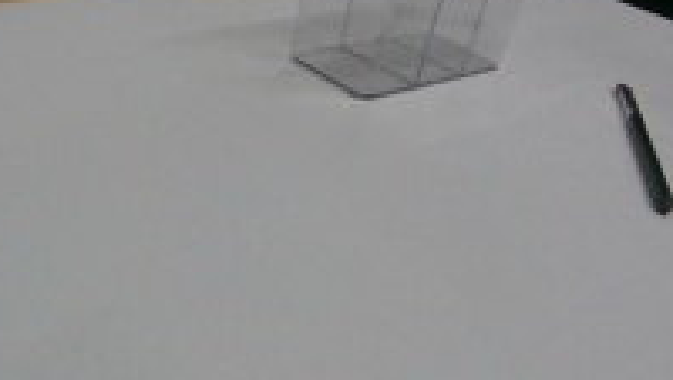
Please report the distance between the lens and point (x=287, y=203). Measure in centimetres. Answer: 28.5 cm.
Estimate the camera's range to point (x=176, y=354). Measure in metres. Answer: 0.204 m.
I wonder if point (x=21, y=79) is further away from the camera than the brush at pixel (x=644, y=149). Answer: No.
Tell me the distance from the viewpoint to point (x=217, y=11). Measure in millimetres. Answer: 457 mm.
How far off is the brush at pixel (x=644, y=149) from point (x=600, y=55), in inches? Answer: 6.1 in.
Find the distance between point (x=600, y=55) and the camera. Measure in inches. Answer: 20.7 in.
